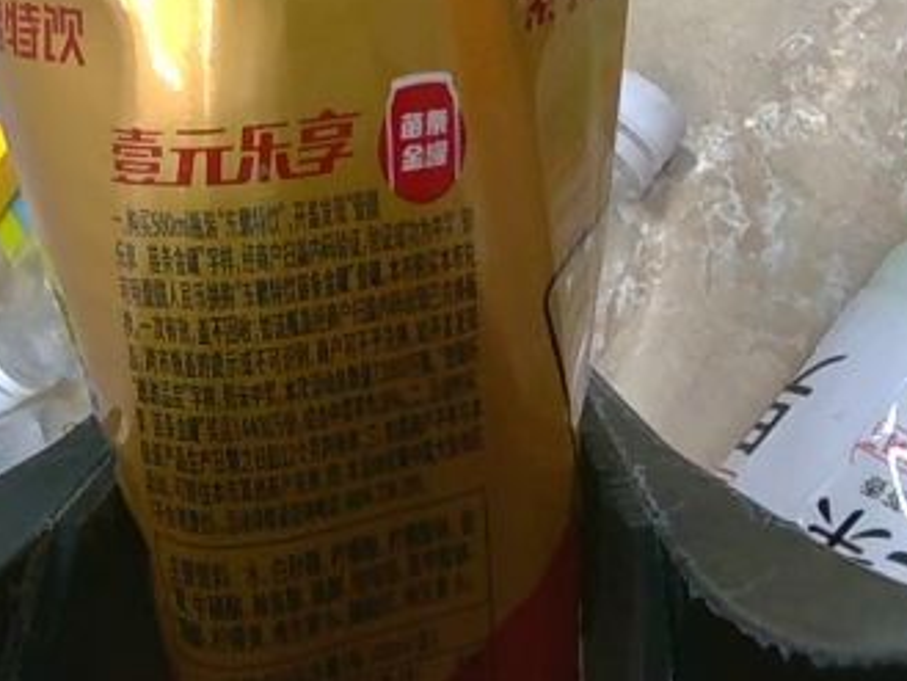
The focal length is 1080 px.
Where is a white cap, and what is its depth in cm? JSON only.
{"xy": [649, 133], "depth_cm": 29.2}
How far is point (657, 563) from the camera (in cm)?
7.9
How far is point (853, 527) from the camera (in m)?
0.202
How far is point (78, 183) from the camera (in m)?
0.081
